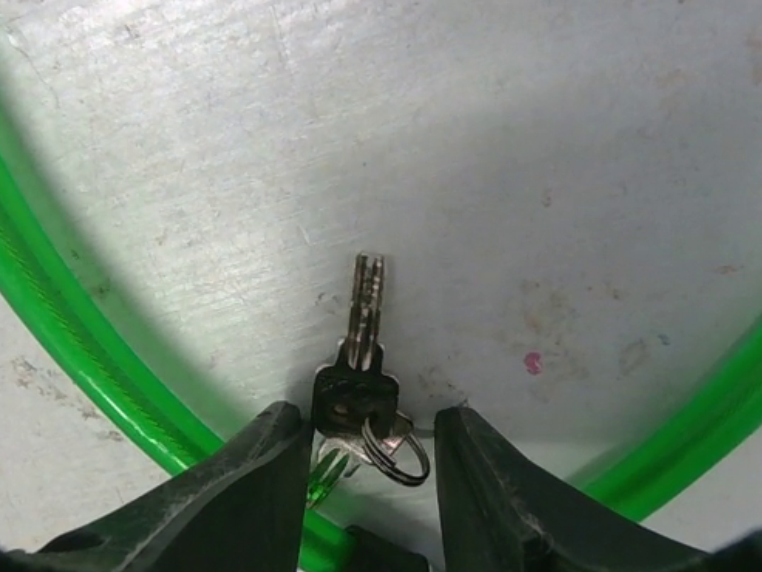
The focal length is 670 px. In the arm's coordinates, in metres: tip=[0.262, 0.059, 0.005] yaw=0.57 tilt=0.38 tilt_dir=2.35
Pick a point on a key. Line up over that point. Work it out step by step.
Key: pixel (356, 368)
Spot straight below the gripper: (369, 415)
Offset right in the picture: about -0.003 m
Offset up in the picture: about 0.012 m
Picture right, in the arm's axes = (cos(yaw), sin(yaw)) = (cos(0.57), sin(0.57)) = (0.842, 0.540)
Picture up, in the arm's axes = (-sin(yaw), cos(yaw)) = (-0.540, 0.842)
Move = offset right * picture right + offset up * picture up = -0.003 * (0.842, 0.540) + 0.012 * (-0.540, 0.842) = (-0.009, 0.008) m
New position = tip + move = (0.262, 0.059) + (-0.009, 0.008) = (0.253, 0.067) m
Length of the move = sqrt((-0.009)^2 + 0.008^2) = 0.012 m
Lined up before moving (within 0.02 m)? 0.012 < 0.02, so yes
